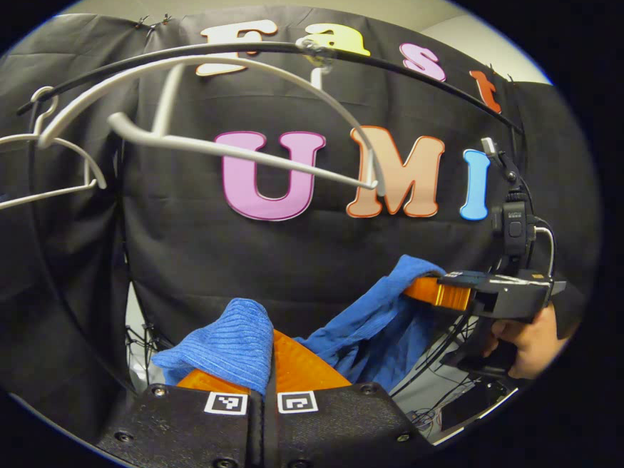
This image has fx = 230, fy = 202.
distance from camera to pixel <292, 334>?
30.1 inches.

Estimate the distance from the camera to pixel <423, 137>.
About 23.1 inches from the camera.

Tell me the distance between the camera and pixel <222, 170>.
Looks like 23.0 inches.

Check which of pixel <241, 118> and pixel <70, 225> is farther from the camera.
Pixel <241, 118> is the farther one.

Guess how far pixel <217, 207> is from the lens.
24.0 inches or so.

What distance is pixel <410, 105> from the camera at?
It's about 22.3 inches away.

